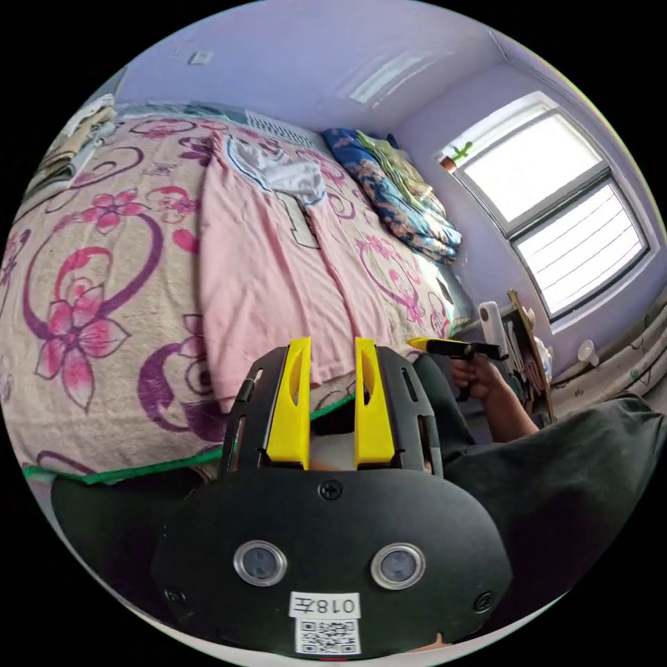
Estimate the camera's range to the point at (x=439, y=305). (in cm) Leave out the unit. 76.8
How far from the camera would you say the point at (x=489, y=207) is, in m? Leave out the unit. 0.960
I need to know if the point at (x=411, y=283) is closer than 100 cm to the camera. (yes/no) Yes
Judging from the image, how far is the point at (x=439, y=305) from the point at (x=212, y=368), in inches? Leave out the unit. 33.1
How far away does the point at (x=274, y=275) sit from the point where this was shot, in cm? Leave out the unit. 29.0
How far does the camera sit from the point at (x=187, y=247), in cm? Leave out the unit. 22.0
